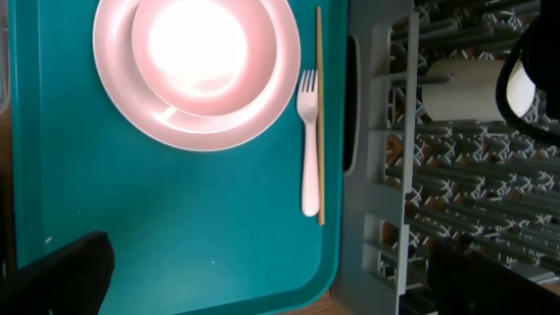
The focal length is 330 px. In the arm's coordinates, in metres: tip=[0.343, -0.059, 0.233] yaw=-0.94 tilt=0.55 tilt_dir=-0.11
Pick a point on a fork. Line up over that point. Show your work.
Fork: at (310, 152)
Going straight down, the gripper lands at: (174, 153)
Gap right in the image: about 0.142 m
Gap up in the image: about -0.004 m
Image right, in the arm's axes = (cos(yaw), sin(yaw)) = (cos(-0.94), sin(-0.94)) = (0.590, -0.808)
Image up, in the arm's axes = (-sin(yaw), cos(yaw)) = (0.808, 0.590)
Move = gap right * image right + gap up * image up = 0.142 * (0.590, -0.808) + (-0.004) * (0.808, 0.590) = (0.081, -0.117) m
Target = tip + move = (0.343, -0.059) + (0.081, -0.117) = (0.424, -0.176) m
Length of the move = sqrt(0.081^2 + (-0.117)^2) = 0.142 m
Lined up to begin with (within 0.02 m)? 0.142 >= 0.02, so no
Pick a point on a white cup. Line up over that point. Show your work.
White cup: at (460, 91)
Going straight down, the gripper lands at: (174, 153)
Gap right in the image: about 0.279 m
Gap up in the image: about 0.063 m
Image right, in the arm's axes = (cos(yaw), sin(yaw)) = (cos(-0.94), sin(-0.94)) = (0.590, -0.808)
Image up, in the arm's axes = (-sin(yaw), cos(yaw)) = (0.808, 0.590)
Move = gap right * image right + gap up * image up = 0.279 * (0.590, -0.808) + 0.063 * (0.808, 0.590) = (0.216, -0.188) m
Target = tip + move = (0.343, -0.059) + (0.216, -0.188) = (0.559, -0.247) m
Length of the move = sqrt(0.216^2 + (-0.188)^2) = 0.286 m
Lined up to begin with (within 0.02 m)? 0.286 >= 0.02, so no
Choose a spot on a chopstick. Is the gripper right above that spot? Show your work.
Chopstick: at (319, 70)
Going straight down, the gripper lands at: (174, 153)
Gap right in the image: about 0.153 m
Gap up in the image: about 0.086 m
Image right, in the arm's axes = (cos(yaw), sin(yaw)) = (cos(-0.94), sin(-0.94)) = (0.590, -0.808)
Image up, in the arm's axes = (-sin(yaw), cos(yaw)) = (0.808, 0.590)
Move = gap right * image right + gap up * image up = 0.153 * (0.590, -0.808) + 0.086 * (0.808, 0.590) = (0.160, -0.073) m
Target = tip + move = (0.343, -0.059) + (0.160, -0.073) = (0.503, -0.132) m
Length of the move = sqrt(0.160^2 + (-0.073)^2) = 0.176 m
Lined up (within 0.02 m)? 0.176 >= 0.02, so no
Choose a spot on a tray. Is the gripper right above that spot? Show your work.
Tray: at (271, 289)
Going straight down, the gripper lands at: (174, 153)
Gap right in the image: about 0.102 m
Gap up in the image: about -0.156 m
Image right, in the arm's axes = (cos(yaw), sin(yaw)) = (cos(-0.94), sin(-0.94)) = (0.590, -0.808)
Image up, in the arm's axes = (-sin(yaw), cos(yaw)) = (0.808, 0.590)
Move = gap right * image right + gap up * image up = 0.102 * (0.590, -0.808) + (-0.156) * (0.808, 0.590) = (-0.066, -0.174) m
Target = tip + move = (0.343, -0.059) + (-0.066, -0.174) = (0.277, -0.233) m
Length of the move = sqrt((-0.066)^2 + (-0.174)^2) = 0.186 m
Lined up (within 0.02 m)? 0.186 >= 0.02, so no
